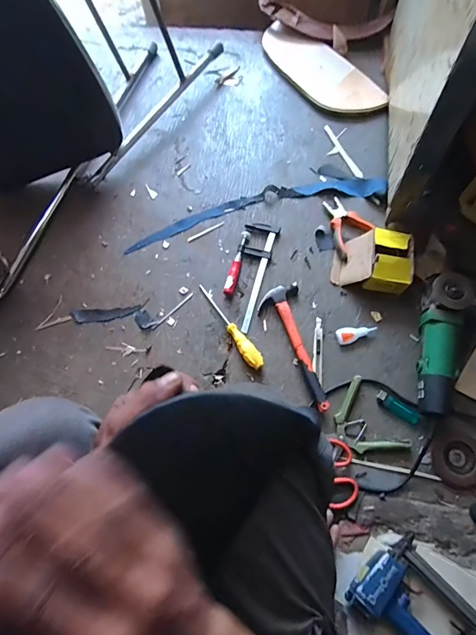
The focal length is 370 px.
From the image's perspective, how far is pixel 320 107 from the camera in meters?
0.969

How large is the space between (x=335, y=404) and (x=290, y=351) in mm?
131

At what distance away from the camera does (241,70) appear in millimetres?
1039

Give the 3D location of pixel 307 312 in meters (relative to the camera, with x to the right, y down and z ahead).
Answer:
(0.145, -0.011, 0.778)

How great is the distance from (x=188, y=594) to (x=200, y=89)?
1131 mm

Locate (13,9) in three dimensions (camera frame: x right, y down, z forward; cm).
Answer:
(-39.8, -54.8, 66.3)

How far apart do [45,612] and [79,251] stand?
2.586 ft

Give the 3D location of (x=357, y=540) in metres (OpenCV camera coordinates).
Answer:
(0.201, 0.378, 0.632)

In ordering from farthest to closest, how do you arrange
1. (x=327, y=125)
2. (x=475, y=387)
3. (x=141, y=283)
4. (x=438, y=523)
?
1. (x=327, y=125)
2. (x=141, y=283)
3. (x=475, y=387)
4. (x=438, y=523)

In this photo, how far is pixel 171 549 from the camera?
232mm

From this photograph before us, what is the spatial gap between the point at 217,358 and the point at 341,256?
344 millimetres

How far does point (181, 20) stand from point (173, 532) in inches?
58.90

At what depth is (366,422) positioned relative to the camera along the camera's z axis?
2.296 ft

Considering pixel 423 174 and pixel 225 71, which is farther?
pixel 225 71

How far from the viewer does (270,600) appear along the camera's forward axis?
347 millimetres

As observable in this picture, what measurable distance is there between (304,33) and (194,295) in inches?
32.59

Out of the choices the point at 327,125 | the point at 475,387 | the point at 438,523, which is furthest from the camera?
the point at 327,125

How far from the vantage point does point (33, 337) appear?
2.578ft

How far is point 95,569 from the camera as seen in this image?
0.630 ft

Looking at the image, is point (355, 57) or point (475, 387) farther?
point (355, 57)

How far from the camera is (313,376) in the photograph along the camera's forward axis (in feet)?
2.353

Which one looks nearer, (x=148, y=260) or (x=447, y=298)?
(x=447, y=298)

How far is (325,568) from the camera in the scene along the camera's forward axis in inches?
14.81
